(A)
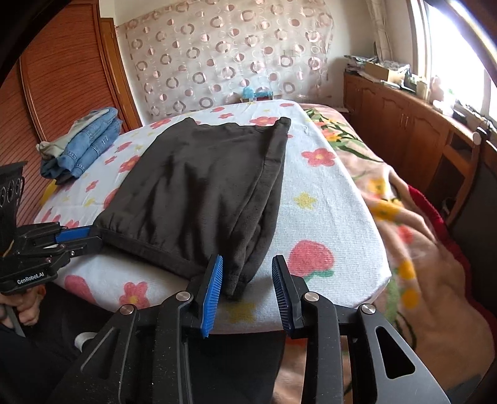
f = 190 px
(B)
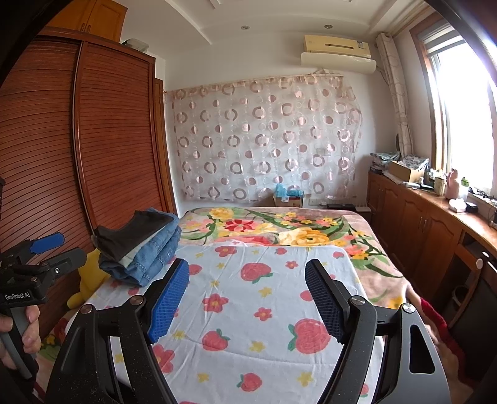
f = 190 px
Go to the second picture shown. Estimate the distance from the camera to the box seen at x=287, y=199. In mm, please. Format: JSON {"answer_mm": 2044}
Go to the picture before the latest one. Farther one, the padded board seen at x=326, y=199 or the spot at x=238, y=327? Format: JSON {"answer": "padded board seen at x=326, y=199"}
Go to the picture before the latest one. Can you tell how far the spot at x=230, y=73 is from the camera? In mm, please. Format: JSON {"answer_mm": 1680}
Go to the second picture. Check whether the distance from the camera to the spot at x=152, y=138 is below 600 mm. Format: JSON {"answer": false}
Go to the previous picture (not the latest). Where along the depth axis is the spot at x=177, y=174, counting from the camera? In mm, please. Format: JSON {"answer_mm": 242}
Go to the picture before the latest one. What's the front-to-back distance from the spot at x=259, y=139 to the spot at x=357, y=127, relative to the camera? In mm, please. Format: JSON {"answer_mm": 1341}
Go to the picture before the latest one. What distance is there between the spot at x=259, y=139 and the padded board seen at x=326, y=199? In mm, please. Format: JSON {"answer_mm": 142}
